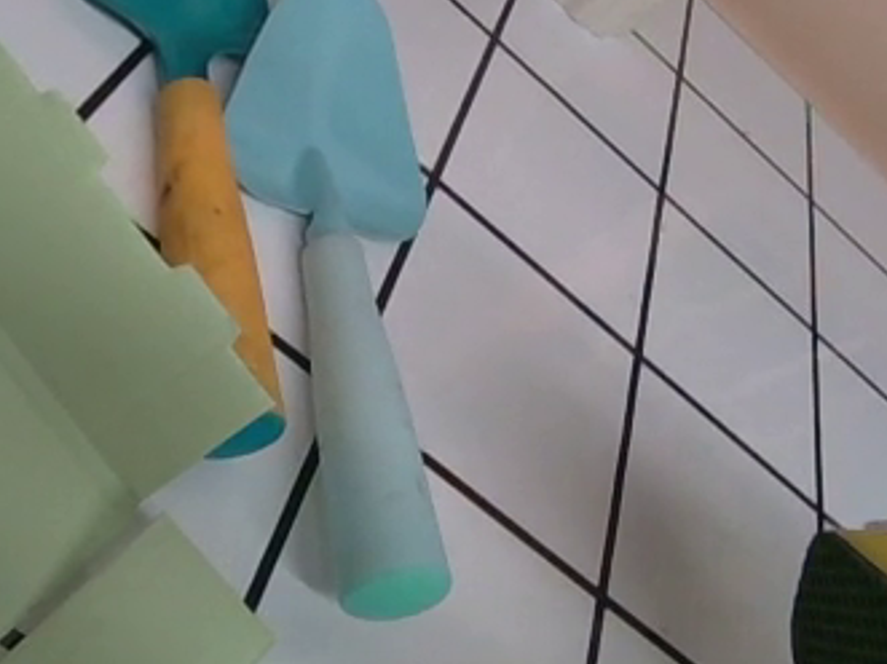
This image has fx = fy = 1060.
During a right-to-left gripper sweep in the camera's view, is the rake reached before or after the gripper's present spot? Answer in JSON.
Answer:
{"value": "after"}
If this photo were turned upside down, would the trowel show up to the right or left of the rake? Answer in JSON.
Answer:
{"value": "left"}
